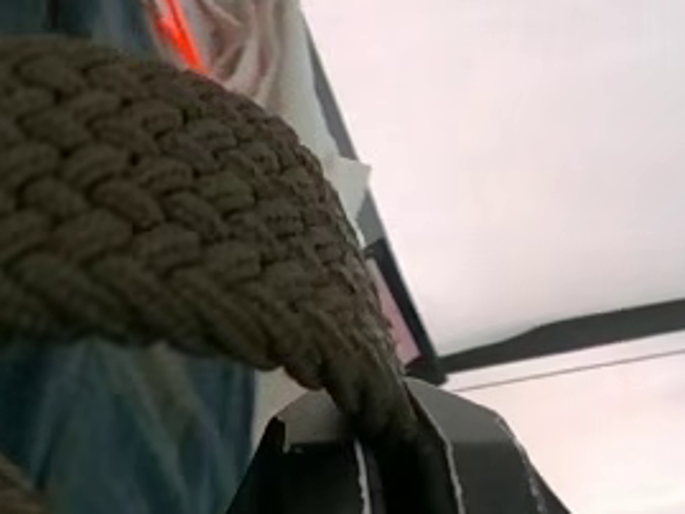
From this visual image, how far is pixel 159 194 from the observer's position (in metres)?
0.076

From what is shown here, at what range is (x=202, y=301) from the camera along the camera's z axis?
2.83 inches

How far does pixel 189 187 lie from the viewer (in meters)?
0.078

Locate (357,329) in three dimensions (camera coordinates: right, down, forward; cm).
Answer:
(0.1, 0.6, 7.8)

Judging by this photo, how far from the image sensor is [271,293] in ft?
0.245

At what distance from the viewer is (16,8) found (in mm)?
360

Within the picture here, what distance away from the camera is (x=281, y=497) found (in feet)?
0.233

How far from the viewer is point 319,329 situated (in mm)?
76

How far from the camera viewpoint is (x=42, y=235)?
72 millimetres

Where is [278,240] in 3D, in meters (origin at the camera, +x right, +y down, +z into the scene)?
(-0.005, -0.001, 0.080)

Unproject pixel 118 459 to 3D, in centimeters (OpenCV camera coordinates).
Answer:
(-8.3, 7.6, 36.6)

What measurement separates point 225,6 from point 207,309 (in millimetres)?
589

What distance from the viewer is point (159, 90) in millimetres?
85
